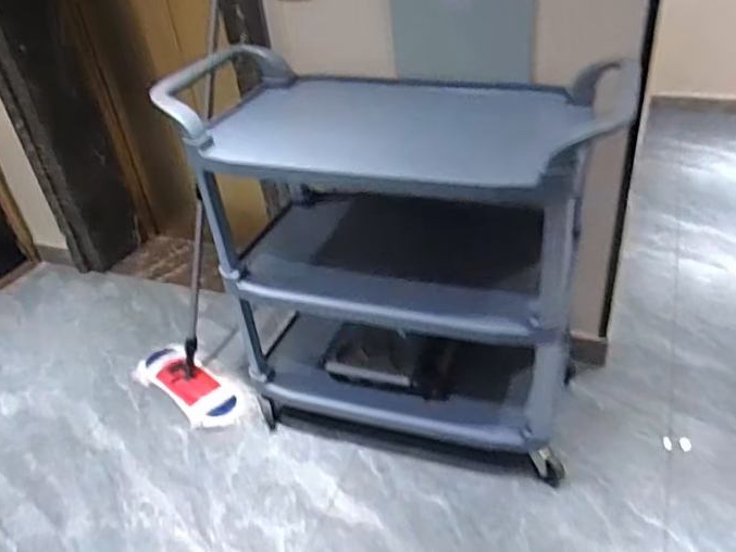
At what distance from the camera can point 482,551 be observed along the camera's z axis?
4.911 feet

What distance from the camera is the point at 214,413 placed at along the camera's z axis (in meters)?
1.97

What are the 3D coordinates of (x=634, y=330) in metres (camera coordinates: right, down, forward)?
(0.914, 0.188, 2.101)

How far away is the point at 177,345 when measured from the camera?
228.2 centimetres

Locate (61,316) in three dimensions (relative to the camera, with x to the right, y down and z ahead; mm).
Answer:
(-1214, 162, 2586)

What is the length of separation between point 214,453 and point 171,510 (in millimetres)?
192

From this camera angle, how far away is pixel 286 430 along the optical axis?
1890 mm

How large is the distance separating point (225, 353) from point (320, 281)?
70.6 centimetres

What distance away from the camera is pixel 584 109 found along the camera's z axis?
1444 mm

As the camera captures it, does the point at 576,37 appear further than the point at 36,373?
No

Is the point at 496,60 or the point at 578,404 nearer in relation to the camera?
the point at 496,60

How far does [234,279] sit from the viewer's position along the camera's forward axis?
1.61 m

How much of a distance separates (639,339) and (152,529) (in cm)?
159.4

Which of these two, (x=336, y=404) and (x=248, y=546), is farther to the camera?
(x=336, y=404)

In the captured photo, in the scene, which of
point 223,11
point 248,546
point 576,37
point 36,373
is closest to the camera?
point 576,37

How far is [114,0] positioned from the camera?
252.6 centimetres

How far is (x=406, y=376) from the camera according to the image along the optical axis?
1771mm

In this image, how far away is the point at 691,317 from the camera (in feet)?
7.01

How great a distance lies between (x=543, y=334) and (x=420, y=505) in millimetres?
579

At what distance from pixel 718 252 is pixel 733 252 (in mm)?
59

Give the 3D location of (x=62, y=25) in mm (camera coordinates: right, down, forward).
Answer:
(-1127, -929, 2409)

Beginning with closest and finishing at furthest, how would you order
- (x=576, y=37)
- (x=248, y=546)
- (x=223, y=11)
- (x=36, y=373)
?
(x=576, y=37) < (x=248, y=546) < (x=223, y=11) < (x=36, y=373)

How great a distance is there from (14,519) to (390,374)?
1.10 meters
